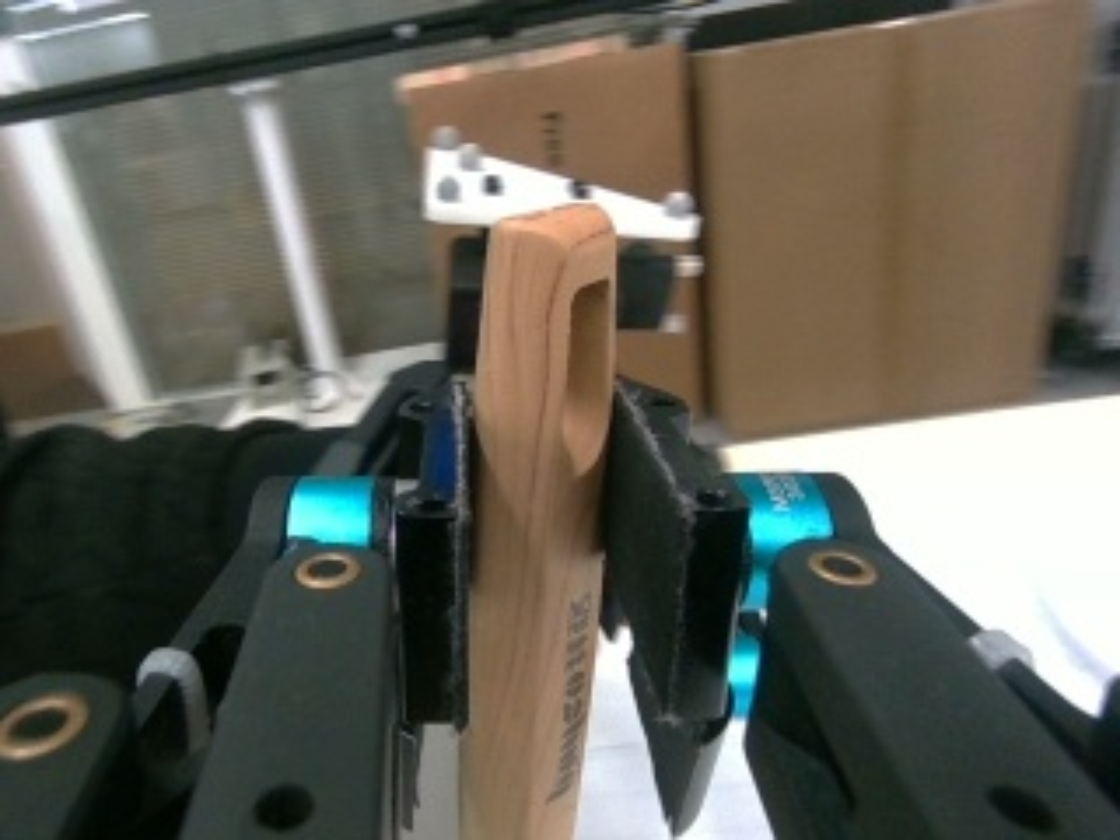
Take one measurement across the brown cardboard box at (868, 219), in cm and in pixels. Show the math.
Real size ≈ 74.4 cm
Edges: (709, 229), (1062, 207)
Apparent size = sqrt((1062 - 709)^2 + (229 - 207)^2) = 354 px
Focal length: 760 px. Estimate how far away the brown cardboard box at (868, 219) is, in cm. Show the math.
Depth = focal length * real size / apparent size = 760 * 74.4 / 354 = 159.7 cm
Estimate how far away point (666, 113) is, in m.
1.603
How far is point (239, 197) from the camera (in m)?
2.377
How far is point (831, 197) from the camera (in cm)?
156.9
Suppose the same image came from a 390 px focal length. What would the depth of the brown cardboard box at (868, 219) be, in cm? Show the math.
Depth = focal length * real size / apparent size = 390 * 74.4 / 354 = 82.0 cm
